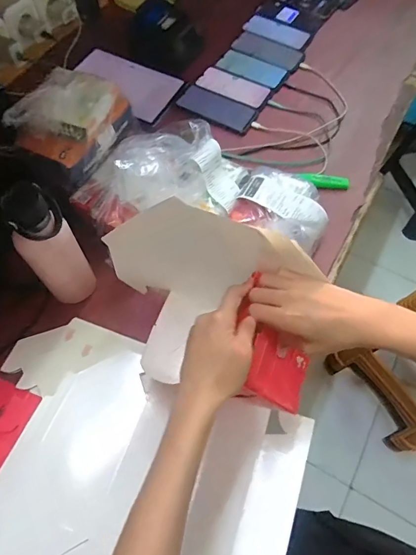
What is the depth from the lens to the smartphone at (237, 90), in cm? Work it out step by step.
Opposite edges: (201, 75), (267, 100)
Physical size across the line of sight ≈ 15.3 cm
Size in the image = √((267 − 201)² + (100 − 75)²) = 71 px
Focal length ≈ 390 px
Distance from the camera = focal length × physical size ÷ size in the image = 390 × 15.3 ÷ 71 = 84.0 cm
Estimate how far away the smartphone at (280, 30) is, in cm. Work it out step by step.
Opposite edges: (248, 21), (307, 42)
Physical size across the line of sight ≈ 15.4 cm
Size in the image = √((307 − 248)² + (42 − 21)²) = 63 px
Distance from the camera = focal length × physical size ÷ size in the image = 390 × 15.4 ÷ 63 = 95.3 cm
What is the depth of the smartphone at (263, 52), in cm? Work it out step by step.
Opposite edges: (237, 38), (300, 64)
Physical size across the line of sight ≈ 15.8 cm
Size in the image = √((300 − 237)² + (64 − 38)²) = 68 px
Distance from the camera = focal length × physical size ÷ size in the image = 390 × 15.8 ÷ 68 = 90.6 cm
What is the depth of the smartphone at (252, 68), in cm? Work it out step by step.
Opposite edges: (222, 57), (284, 81)
Physical size across the line of sight ≈ 15.2 cm
Size in the image = √((284 − 222)² + (81 − 57)²) = 66 px
Distance from the camera = focal length × physical size ÷ size in the image = 390 × 15.2 ÷ 66 = 89.8 cm
